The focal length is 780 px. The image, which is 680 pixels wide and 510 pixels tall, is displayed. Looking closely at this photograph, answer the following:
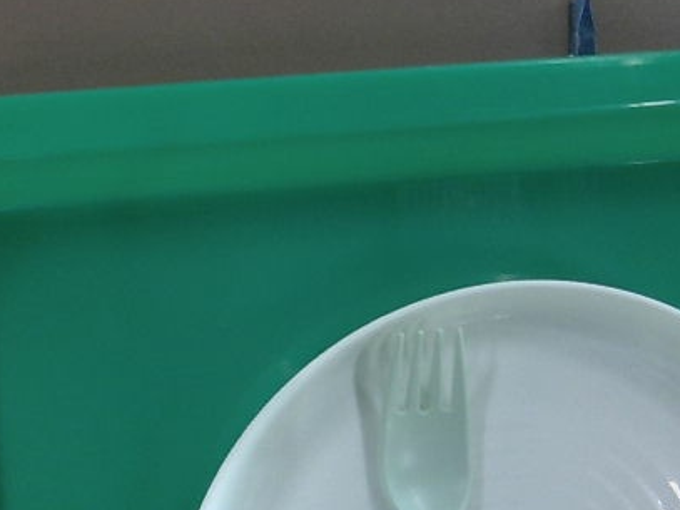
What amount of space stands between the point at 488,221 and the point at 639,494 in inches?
3.41

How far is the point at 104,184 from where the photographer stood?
0.200 metres

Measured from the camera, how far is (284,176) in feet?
0.680

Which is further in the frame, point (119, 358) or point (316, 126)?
point (119, 358)

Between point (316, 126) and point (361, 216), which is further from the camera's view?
point (361, 216)

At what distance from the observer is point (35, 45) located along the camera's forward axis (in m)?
0.206

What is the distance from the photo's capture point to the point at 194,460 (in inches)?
8.32

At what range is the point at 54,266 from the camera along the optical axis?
0.678ft

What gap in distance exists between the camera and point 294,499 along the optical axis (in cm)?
20.6

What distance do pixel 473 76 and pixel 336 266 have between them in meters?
0.063

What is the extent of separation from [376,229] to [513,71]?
0.056m

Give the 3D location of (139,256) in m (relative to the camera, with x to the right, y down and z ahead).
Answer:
(-0.055, 0.000, 0.209)

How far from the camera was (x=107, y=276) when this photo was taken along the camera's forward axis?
20.8 centimetres

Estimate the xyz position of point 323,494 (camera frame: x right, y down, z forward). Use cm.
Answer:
(-0.5, 6.4, 20.7)

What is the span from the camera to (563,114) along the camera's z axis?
0.631 ft

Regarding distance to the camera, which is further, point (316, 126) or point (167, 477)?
point (167, 477)

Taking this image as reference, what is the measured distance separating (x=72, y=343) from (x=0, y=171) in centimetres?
5.1

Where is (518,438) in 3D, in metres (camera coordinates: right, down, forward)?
(0.049, 0.050, 0.214)

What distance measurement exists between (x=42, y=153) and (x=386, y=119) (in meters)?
0.081

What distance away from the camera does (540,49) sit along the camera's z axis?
22.3 cm

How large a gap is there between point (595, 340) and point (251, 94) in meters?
0.113
